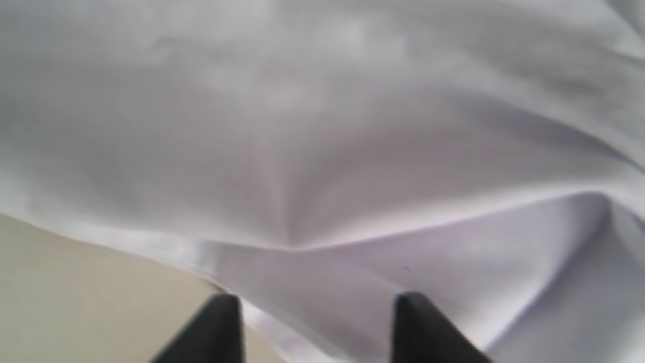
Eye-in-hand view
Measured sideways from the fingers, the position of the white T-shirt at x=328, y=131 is 0.5cm to the right.
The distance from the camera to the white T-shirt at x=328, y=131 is 19.5cm.
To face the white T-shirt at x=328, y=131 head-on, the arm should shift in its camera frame up.
